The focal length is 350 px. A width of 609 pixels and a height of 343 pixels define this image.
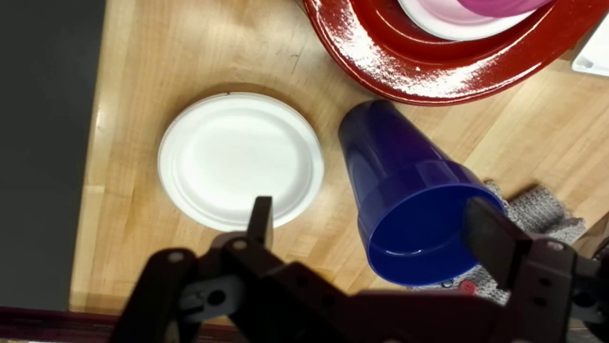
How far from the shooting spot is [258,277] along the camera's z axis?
3.71 inches

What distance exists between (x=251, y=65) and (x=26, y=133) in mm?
1045

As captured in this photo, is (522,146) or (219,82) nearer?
(219,82)

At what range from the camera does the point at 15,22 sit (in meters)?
0.843

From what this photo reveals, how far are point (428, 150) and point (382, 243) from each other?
76 millimetres

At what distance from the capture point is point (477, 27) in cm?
27.9

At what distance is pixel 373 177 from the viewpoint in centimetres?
23.5

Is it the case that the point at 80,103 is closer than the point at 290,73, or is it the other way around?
the point at 290,73

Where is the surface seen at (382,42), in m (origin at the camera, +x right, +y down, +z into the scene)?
(0.062, -0.104, 0.282)

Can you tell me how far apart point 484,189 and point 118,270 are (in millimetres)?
399

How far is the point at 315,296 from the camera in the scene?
84 mm

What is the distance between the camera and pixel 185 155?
0.323 metres

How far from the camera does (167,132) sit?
30.1cm

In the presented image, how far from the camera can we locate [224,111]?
0.984 feet

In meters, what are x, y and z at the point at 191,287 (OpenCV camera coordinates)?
(-0.033, 0.034, 0.102)

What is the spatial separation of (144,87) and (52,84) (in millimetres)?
852

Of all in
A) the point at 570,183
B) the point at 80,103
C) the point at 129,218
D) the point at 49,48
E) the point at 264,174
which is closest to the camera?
the point at 264,174

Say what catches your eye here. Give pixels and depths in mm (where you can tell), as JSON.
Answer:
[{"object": "blue cup", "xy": [414, 205]}, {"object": "white plate", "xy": [238, 162], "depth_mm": 335}]
